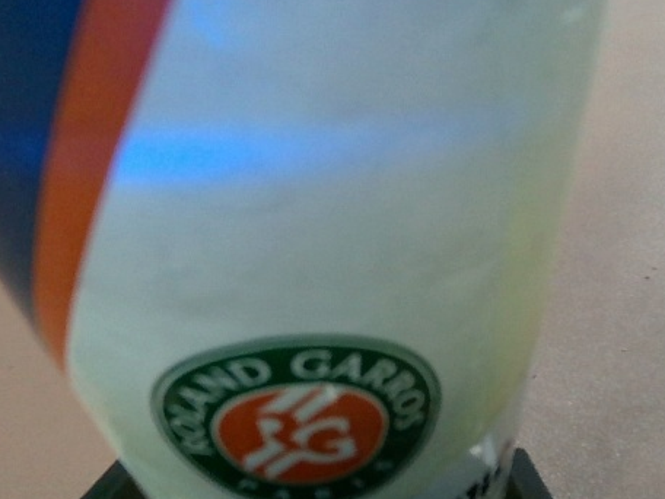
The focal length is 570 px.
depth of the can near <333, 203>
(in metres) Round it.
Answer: around 0.07 m
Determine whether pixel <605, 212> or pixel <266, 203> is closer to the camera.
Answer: pixel <266, 203>
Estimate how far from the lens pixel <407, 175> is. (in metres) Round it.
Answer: around 0.07 m
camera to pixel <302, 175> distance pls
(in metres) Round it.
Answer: around 0.07 m
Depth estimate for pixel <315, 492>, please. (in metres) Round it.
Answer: around 0.09 m
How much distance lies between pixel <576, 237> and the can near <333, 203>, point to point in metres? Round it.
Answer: around 0.21 m
